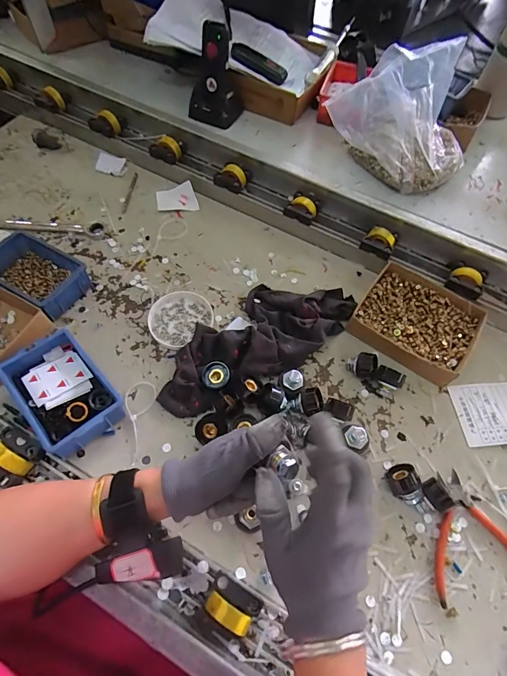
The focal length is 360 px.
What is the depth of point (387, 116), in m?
0.520
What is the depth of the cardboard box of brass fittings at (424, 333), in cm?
56.6
